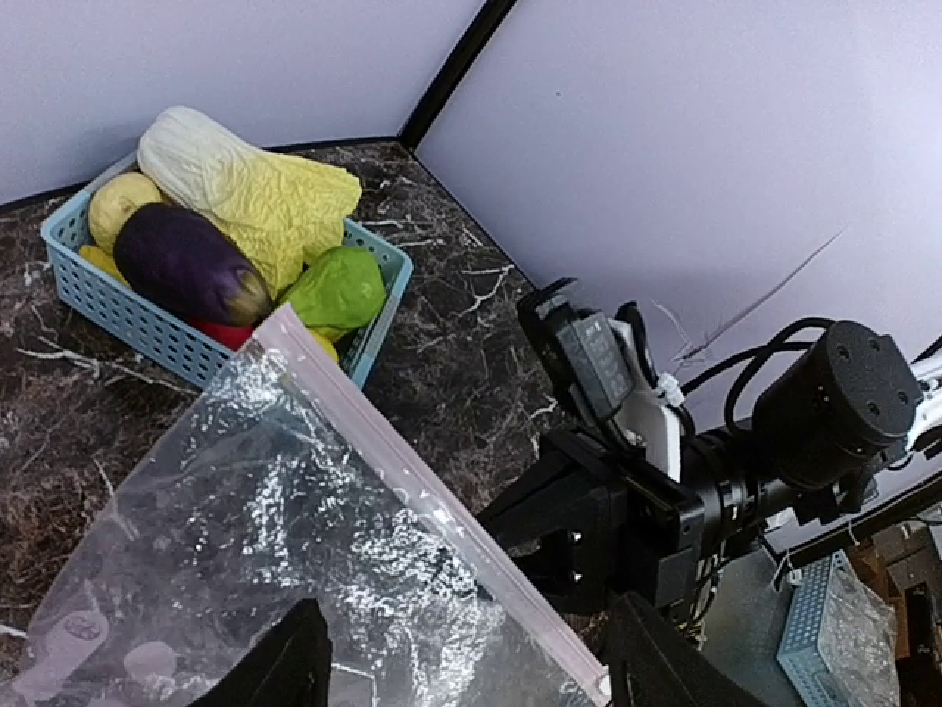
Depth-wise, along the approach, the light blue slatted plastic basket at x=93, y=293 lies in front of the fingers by 25.6 cm.
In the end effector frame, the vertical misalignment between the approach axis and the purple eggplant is 2.6 cm up.
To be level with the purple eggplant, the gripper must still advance 23.2 cm.
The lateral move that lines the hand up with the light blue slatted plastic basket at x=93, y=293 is 29.5 cm to the left.
